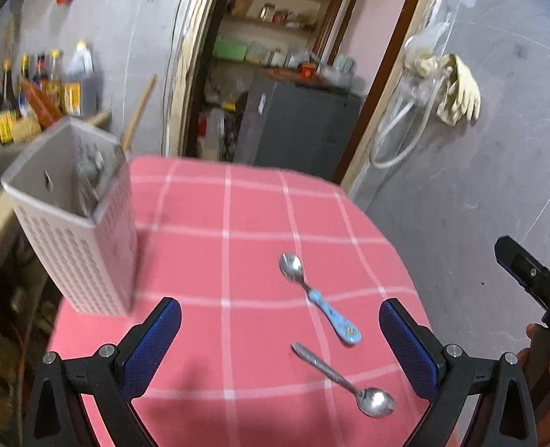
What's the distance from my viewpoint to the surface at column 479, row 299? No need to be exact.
about 18 in
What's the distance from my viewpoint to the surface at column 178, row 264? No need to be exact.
about 11 in
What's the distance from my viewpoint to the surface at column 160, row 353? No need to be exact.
about 3 in
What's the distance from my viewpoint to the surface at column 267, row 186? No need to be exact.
about 16 in
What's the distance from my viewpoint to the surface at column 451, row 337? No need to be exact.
about 21 in
